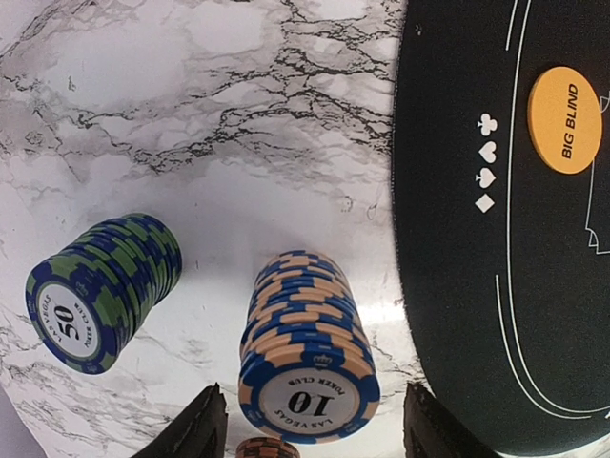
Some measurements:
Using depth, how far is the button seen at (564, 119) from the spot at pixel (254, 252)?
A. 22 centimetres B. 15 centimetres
B.
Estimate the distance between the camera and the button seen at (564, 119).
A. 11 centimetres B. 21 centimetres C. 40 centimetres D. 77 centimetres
A.
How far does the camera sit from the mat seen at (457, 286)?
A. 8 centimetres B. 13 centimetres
B.
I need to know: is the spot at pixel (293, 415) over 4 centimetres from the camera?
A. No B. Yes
B.
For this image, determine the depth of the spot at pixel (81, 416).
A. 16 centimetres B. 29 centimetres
A.
